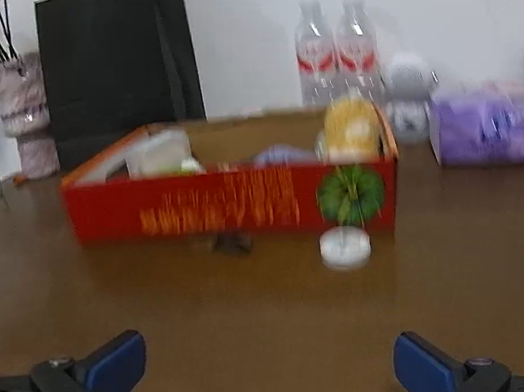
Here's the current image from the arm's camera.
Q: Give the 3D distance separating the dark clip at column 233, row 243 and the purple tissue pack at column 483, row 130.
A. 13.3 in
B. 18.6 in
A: A
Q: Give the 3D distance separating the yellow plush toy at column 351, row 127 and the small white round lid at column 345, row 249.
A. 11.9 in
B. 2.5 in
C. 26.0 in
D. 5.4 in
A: D
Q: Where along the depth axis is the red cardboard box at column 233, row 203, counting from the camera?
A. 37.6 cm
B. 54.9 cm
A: A
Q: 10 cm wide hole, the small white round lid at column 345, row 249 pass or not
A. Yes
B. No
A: A
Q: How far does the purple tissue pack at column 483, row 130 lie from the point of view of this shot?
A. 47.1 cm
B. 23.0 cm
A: A
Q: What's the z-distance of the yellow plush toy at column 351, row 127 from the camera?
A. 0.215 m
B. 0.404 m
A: B
